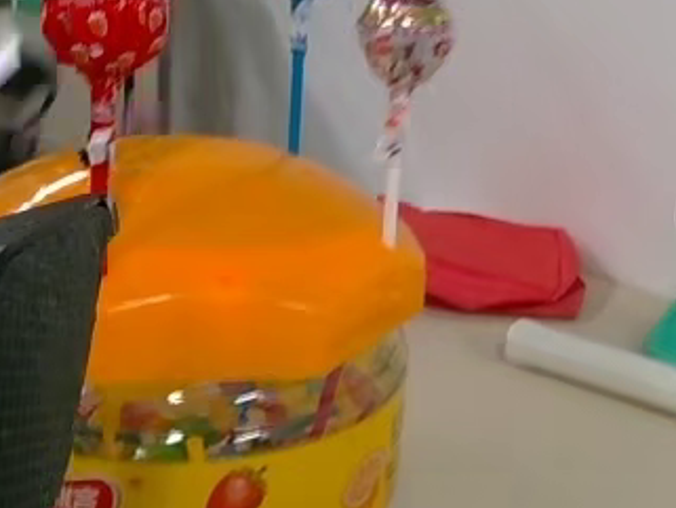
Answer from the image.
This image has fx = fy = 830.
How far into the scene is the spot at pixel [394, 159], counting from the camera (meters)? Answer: about 0.235 m
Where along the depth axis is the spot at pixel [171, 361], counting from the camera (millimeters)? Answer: about 194 mm
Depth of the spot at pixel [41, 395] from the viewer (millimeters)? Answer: about 81 mm
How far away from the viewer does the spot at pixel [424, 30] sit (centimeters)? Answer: about 22.0 cm
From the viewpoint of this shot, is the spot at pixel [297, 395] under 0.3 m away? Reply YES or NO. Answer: YES
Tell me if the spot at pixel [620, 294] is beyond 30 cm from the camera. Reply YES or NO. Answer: YES
